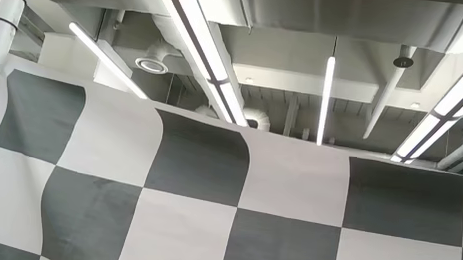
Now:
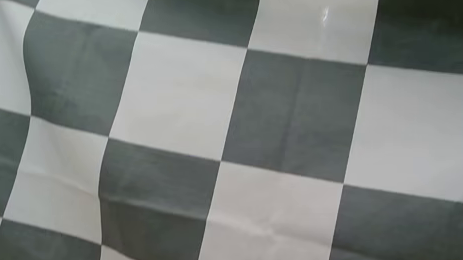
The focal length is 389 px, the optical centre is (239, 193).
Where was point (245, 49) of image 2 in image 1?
[235, 208]
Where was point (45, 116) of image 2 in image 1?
[53, 259]
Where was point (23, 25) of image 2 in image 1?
[44, 178]
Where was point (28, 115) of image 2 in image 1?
[38, 255]
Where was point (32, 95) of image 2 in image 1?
[44, 239]
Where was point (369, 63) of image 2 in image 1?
[343, 226]
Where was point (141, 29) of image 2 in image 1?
[145, 186]
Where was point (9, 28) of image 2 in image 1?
[32, 180]
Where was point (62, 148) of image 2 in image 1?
out of view
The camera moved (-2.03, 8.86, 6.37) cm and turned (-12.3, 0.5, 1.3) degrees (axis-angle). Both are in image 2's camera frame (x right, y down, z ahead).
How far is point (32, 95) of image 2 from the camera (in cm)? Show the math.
Match in image 1: (44, 239)
Lens distortion: small
With the camera's turn undone = (44, 239) rotated by (12.3, -0.5, -1.3) degrees = (41, 160)
Disparity in y = 160 - 95 = 65 px
Pixels from centre = 160 - 193 = -33 px
Depth = (focal length * move down - pixels from centre * move ahead) / disparity = (389 * 8.86 - (-33) * 6.37) / 65 = (3446.54 - (-210.21)) / 65 = 3656.75 / 65 = 56.3 cm
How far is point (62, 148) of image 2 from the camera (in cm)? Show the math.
Match in image 1: out of view, so can't triangulate
Depth by eye ≈ 54.2 cm
